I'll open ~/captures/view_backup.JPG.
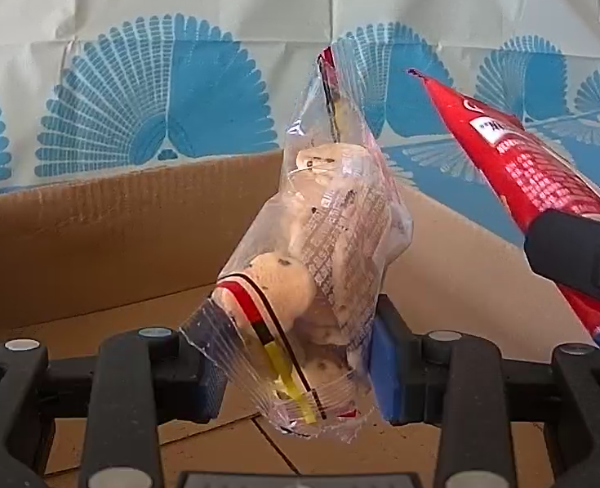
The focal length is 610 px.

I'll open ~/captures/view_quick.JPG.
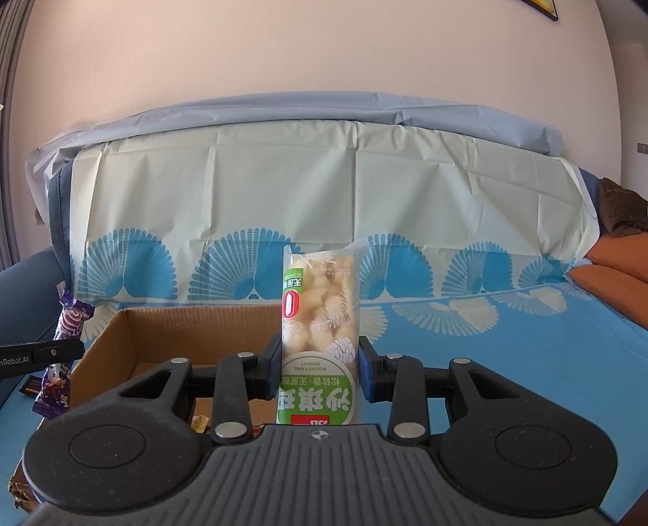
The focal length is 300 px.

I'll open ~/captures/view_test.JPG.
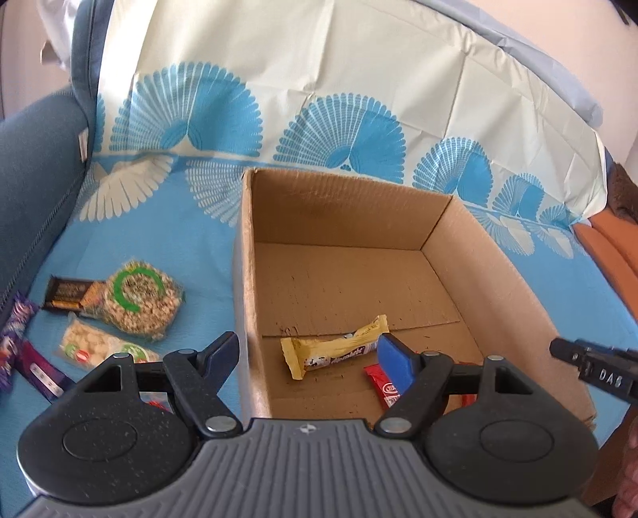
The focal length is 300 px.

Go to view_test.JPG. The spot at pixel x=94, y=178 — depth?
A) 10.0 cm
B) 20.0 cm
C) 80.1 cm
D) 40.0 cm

D) 40.0 cm

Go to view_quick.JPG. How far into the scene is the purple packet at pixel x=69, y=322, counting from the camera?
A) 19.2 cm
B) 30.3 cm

A) 19.2 cm

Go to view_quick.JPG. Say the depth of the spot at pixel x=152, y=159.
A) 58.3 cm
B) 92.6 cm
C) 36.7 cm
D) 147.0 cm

A) 58.3 cm

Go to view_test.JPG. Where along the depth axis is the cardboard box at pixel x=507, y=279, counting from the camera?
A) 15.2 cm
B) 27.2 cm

B) 27.2 cm

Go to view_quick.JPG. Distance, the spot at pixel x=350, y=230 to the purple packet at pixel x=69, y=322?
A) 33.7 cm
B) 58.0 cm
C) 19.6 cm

B) 58.0 cm

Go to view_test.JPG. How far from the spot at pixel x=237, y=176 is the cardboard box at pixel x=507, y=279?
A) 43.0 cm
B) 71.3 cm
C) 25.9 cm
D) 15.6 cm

A) 43.0 cm

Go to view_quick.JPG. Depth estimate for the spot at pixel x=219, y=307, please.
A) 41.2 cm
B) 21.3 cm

A) 41.2 cm

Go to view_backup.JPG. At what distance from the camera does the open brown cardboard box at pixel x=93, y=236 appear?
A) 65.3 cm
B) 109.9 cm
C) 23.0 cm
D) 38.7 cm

D) 38.7 cm

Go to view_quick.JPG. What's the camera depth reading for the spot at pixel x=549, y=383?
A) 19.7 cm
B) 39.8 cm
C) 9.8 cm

B) 39.8 cm

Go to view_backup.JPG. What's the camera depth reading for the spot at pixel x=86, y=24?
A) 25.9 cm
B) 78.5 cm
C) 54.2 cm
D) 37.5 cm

C) 54.2 cm

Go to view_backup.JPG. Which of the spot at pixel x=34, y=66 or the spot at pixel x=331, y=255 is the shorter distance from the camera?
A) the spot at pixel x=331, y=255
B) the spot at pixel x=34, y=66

A) the spot at pixel x=331, y=255

